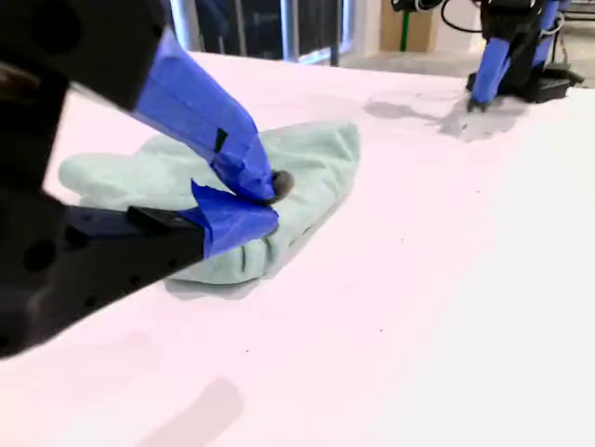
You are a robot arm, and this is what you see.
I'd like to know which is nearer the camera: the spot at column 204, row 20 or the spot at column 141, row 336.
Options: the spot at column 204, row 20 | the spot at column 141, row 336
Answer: the spot at column 141, row 336
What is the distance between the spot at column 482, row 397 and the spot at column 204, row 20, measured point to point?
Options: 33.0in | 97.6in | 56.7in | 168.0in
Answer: 97.6in
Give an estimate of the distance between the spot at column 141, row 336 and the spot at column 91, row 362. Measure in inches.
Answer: 0.7in.
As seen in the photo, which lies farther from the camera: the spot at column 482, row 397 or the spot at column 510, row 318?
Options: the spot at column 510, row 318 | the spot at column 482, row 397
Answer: the spot at column 510, row 318
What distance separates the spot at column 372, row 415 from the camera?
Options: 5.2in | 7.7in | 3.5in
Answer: 5.2in
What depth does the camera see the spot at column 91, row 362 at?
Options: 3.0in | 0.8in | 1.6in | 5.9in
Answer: 5.9in
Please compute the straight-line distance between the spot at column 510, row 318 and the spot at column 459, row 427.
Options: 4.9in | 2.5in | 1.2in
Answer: 2.5in
